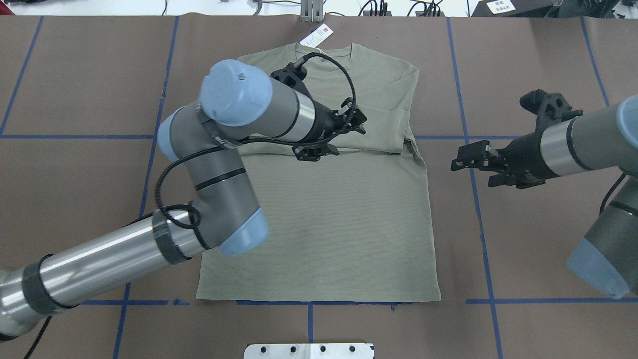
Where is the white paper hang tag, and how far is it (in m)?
(320, 33), 1.017 m
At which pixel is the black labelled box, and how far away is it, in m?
(492, 8), 1.106 m
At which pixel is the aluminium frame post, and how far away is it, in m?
(312, 11), 0.989 m
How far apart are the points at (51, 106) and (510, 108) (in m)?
1.22
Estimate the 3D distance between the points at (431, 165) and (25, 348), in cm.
97.5
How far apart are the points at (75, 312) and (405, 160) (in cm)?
81.7
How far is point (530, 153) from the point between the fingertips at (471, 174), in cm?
16.3
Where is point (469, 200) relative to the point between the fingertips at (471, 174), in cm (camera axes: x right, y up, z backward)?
6.8, -6.2, -16.9
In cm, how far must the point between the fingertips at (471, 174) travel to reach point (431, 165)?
20.3
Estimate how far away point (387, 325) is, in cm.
74.1
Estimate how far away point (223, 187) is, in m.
0.47
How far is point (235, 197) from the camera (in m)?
0.48
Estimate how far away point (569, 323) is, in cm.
75.0
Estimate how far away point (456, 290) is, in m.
0.77
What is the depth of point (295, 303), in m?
0.76
